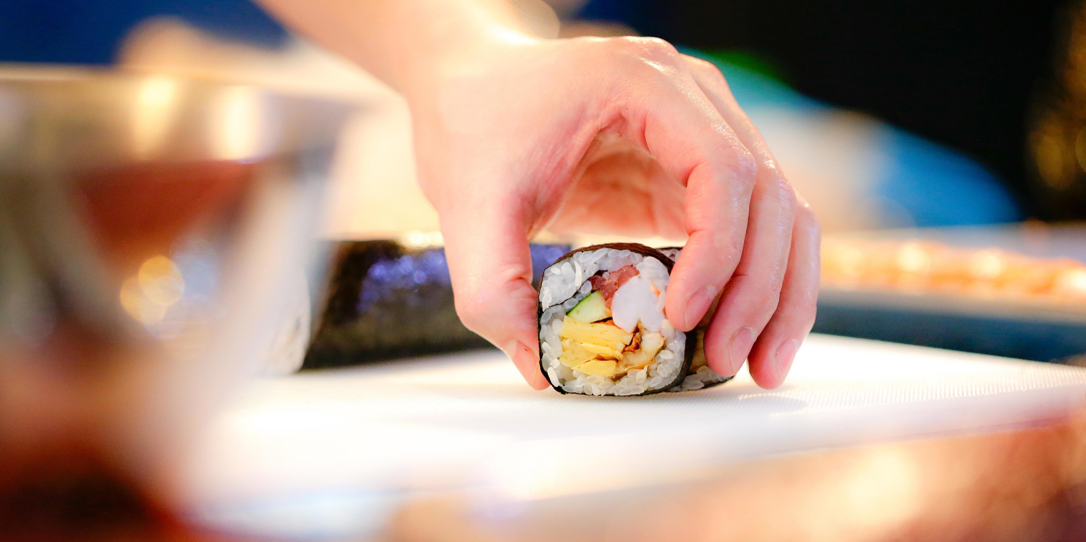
I'm wondering whether the sushi roll at (610, 323) is less wide than 0.86 in. Yes or no?
no
Give me the depth of the sushi roll at (610, 323).
About 9.7 in.
